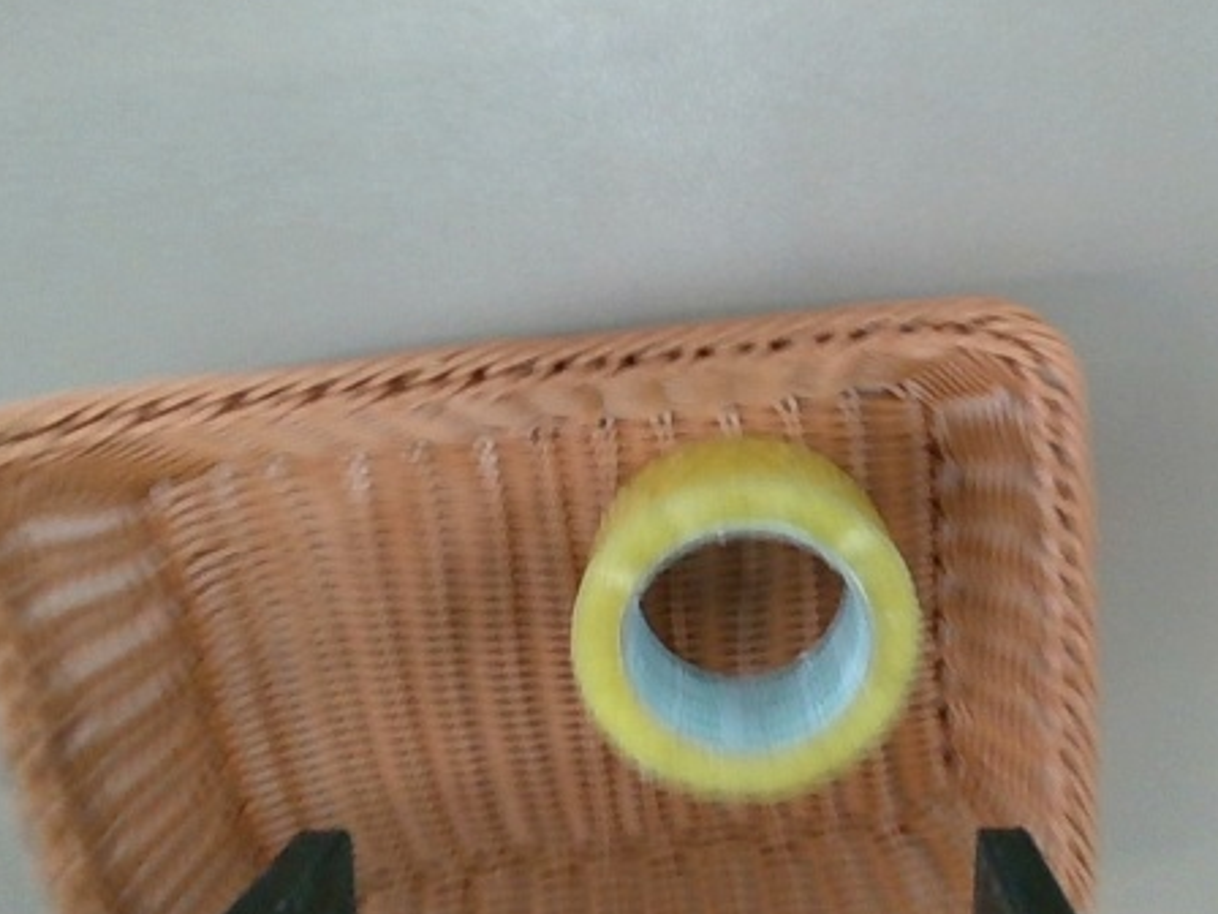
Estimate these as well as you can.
[request] To centre the brown basket near 265,605 in the photo, should the camera be panned left or right?
[reply] Left.
[request] If a label said the tape roll is longer than the brown basket near 265,605, would the label be inaccurate?
[reply] Yes.
[request] Is the horizontal gap from the brown basket near 265,605 to the right edge bigger than half the image width?
[reply] Yes.
[request] Is it a mistake to try to cover the brown basket near 265,605 with a cloth cut exactly to the outline of the tape roll?
[reply] Yes.
